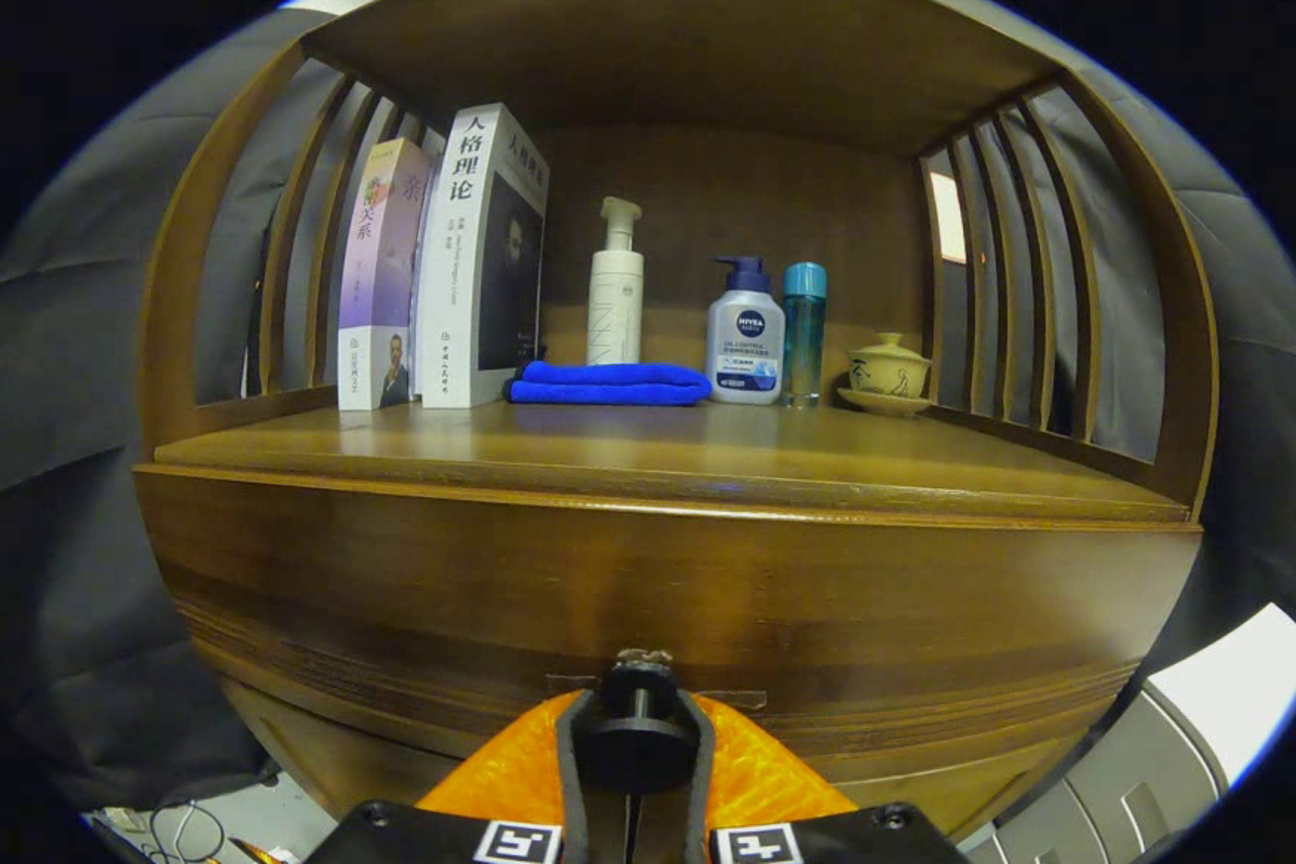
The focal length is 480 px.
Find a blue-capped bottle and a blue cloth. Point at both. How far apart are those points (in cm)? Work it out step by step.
Blue-capped bottle: at (804, 281), depth ≈ 33.2 cm
Blue cloth: at (554, 385), depth ≈ 30.6 cm
Difference in the image plane ≈ 21.7 cm
Depth difference = 33.2 - 30.6 = 2.6 cm
Total distance = √(difference in the image plane² + depth difference²) = √(21.7² + 2.6²) = 21.9 cm
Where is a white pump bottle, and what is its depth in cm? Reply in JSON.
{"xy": [613, 348], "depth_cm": 36.6}
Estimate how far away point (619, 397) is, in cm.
30.9
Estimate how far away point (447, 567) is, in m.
0.138
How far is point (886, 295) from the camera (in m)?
0.401
